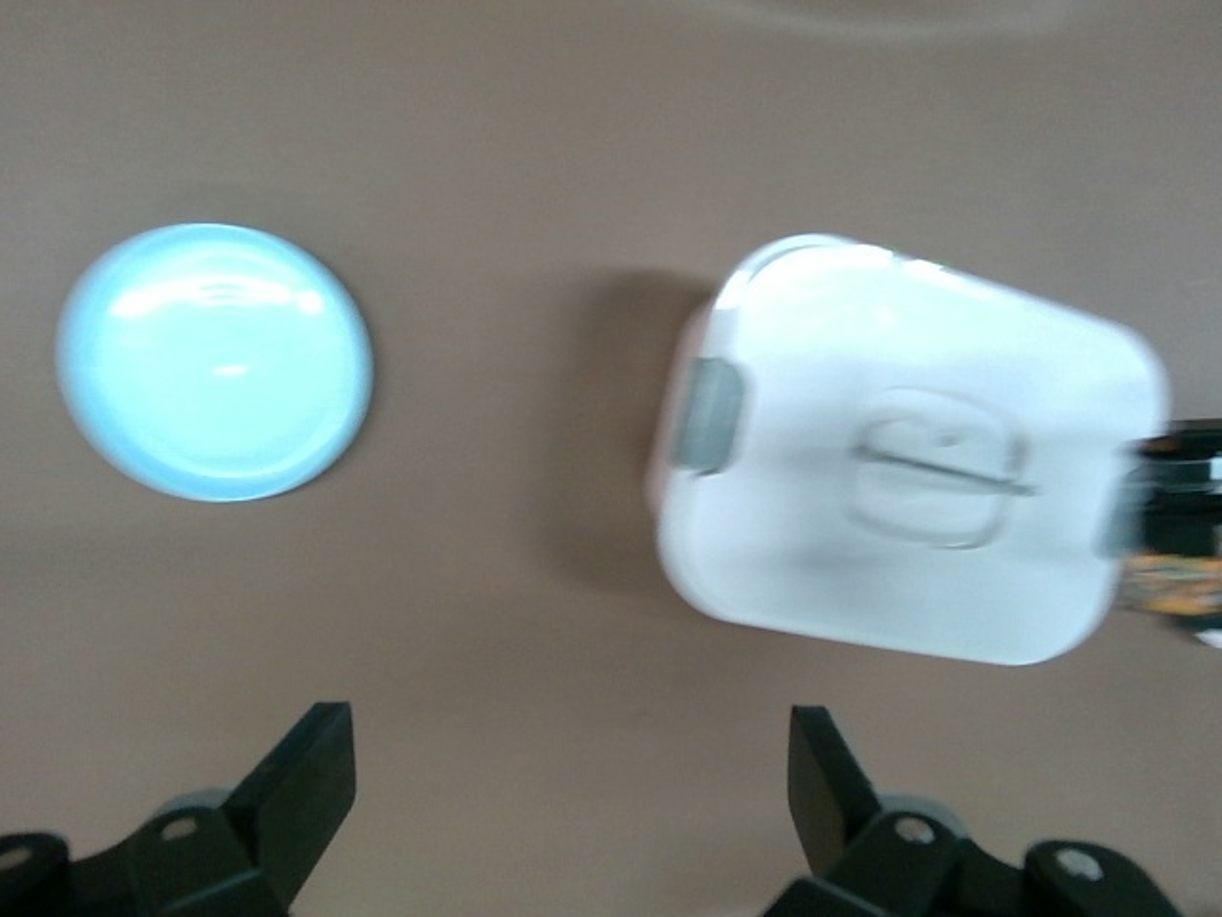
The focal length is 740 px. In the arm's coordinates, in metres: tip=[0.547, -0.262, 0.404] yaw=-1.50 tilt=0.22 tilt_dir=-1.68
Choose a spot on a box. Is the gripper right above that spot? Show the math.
Box: at (900, 478)
Going straight down, the gripper lands at: (486, 483)
Offset right in the image ≈ 0.254 m
Offset up in the image ≈ 0.011 m
Image right, in the arm's axes = (cos(yaw), sin(yaw)) = (cos(-1.50), sin(-1.50)) = (0.071, -0.997)
Image up, in the arm's axes = (-sin(yaw), cos(yaw)) = (0.997, 0.071)
Move = offset right × image right + offset up × image up = 0.254 × (0.071, -0.997) + 0.011 × (0.997, 0.071) = (0.029, -0.252) m
Goal = tip + move = (0.547, -0.262) + (0.029, -0.252) = (0.576, -0.514) m
Distance to move = √(0.029² + (-0.252)²) = 0.254 m
Lined up (within 0.02 m)? 0.254 ≥ 0.02, so no
